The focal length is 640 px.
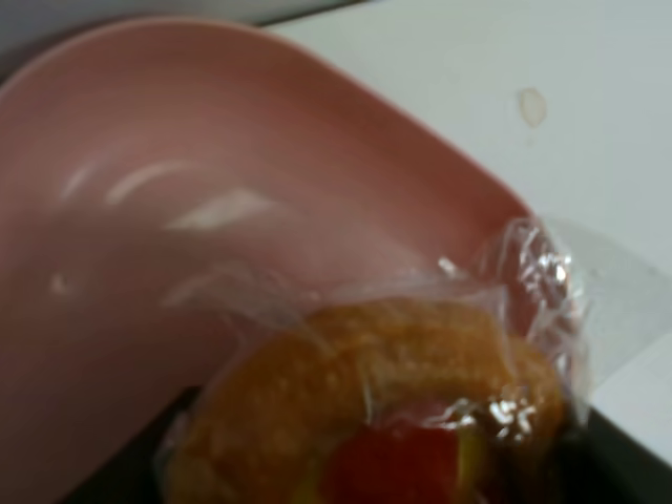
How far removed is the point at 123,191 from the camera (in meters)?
0.13

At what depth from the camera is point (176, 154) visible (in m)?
0.13

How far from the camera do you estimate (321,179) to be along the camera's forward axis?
138 mm

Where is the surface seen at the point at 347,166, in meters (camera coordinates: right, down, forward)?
(0.003, -0.018, 0.139)

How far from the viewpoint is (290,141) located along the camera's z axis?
0.14 metres

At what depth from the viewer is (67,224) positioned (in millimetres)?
123

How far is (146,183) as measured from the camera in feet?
0.42

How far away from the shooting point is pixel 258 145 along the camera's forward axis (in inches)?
5.28

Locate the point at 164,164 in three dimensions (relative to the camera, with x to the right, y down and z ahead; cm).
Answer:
(-3.4, -1.7, 12.8)

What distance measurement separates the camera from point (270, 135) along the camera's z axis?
0.14m

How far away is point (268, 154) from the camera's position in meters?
0.14
